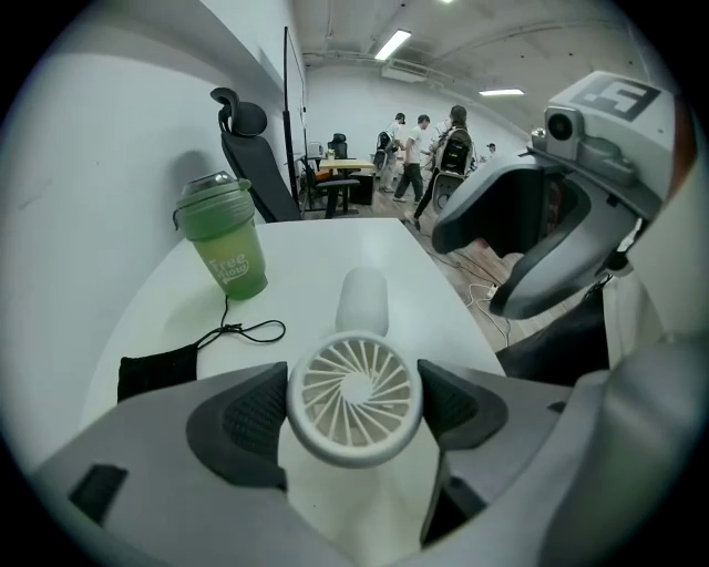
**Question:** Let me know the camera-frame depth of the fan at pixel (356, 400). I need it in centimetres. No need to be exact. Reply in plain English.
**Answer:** It's 7 centimetres away.

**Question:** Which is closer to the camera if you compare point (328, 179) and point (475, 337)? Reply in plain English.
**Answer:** Should be point (475, 337).

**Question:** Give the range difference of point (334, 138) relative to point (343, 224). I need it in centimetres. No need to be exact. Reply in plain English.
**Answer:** About 255 centimetres.

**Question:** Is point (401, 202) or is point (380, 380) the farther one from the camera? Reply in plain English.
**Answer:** Point (401, 202), it's more distant.

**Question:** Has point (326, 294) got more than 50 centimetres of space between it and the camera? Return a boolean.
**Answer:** False

